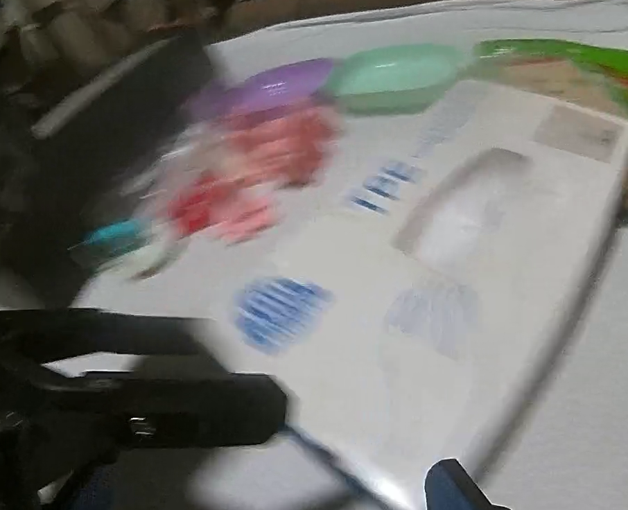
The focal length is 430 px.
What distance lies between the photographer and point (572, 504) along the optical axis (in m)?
0.118

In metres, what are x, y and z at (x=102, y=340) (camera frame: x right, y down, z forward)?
(-0.086, 0.033, 0.155)

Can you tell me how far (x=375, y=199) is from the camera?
0.762 ft

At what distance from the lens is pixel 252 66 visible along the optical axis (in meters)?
0.604

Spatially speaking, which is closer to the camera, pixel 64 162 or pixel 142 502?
pixel 142 502

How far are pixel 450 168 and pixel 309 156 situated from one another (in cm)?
11.5

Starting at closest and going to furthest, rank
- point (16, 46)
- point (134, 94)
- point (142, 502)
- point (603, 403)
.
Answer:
1. point (603, 403)
2. point (142, 502)
3. point (134, 94)
4. point (16, 46)

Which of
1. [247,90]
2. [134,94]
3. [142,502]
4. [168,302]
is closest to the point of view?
[142,502]

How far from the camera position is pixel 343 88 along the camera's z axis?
15.85 inches

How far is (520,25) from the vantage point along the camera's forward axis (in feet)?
1.465

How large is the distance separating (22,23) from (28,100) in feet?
1.030

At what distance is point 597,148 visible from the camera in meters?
0.210

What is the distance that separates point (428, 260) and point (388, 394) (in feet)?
0.224

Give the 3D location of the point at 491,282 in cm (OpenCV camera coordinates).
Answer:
(7.9, 0.9, 17.9)

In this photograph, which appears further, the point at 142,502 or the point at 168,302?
the point at 168,302

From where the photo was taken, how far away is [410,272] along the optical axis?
193mm

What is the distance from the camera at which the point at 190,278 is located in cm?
29.0

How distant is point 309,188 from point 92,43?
157.0 centimetres

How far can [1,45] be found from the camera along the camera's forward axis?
1.074 m

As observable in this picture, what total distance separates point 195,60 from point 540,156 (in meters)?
0.343

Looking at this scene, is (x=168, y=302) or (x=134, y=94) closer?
(x=168, y=302)

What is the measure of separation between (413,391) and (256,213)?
19.6cm

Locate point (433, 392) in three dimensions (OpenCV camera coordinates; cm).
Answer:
(4.7, 5.1, 15.4)
